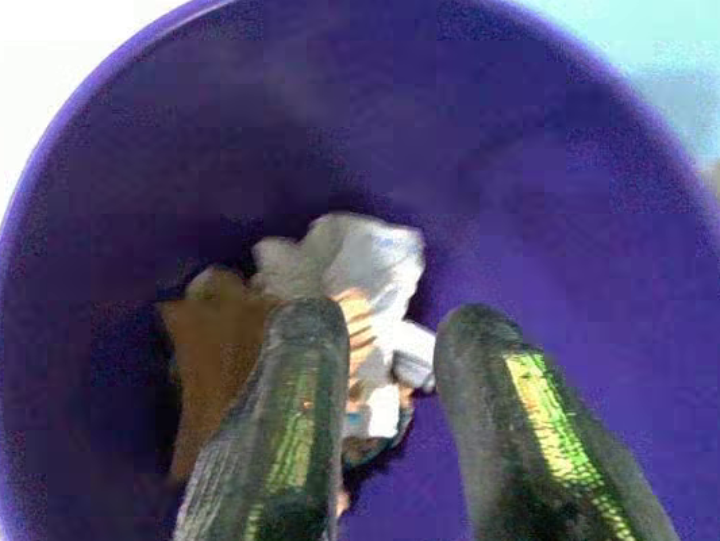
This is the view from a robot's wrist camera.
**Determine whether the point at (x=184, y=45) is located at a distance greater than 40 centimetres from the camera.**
No

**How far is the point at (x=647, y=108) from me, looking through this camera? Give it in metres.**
Close to 0.213 metres.

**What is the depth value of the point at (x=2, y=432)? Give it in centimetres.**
Roughly 14.3 centimetres from the viewpoint.

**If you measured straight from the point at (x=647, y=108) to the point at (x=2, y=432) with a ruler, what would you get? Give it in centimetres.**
roughly 24.1 centimetres

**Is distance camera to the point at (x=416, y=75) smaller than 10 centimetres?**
No

